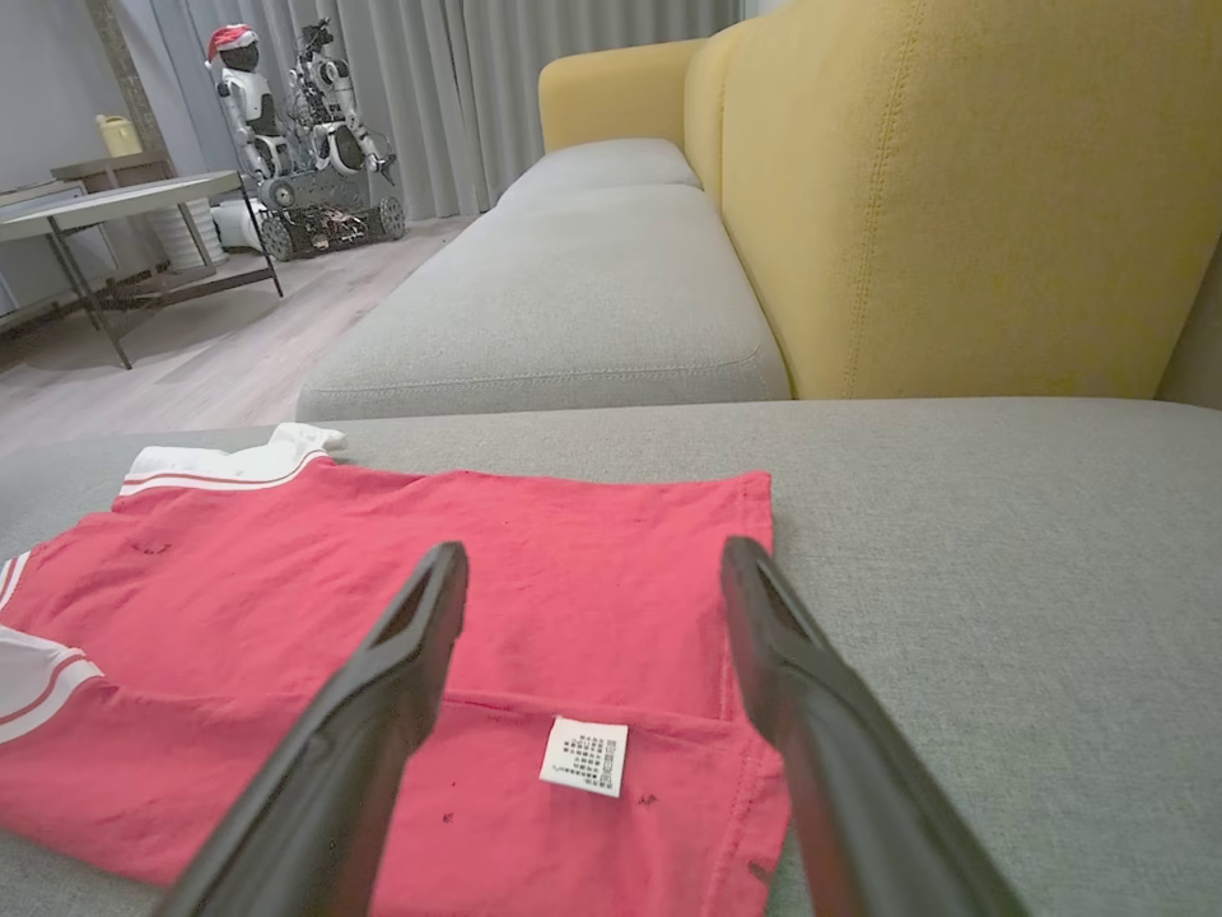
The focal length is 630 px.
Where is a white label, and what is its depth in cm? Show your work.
Location: (581, 766)
Edge pixels: (545, 752), (622, 761)
Size in the image = √((622 − 545)² + (761 − 752)²) = 78 px
Actual size ≈ 2.6 cm
Depth = focal length × actual size ÷ size in the image = 630 × 2.6 ÷ 78 = 21.0 cm
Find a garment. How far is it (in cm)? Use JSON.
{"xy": [83, 711], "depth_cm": 25.1}
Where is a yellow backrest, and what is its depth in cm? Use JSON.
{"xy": [983, 148], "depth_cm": 45.9}
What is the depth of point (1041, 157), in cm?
45.5
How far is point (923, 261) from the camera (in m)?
0.51
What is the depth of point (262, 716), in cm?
24.0
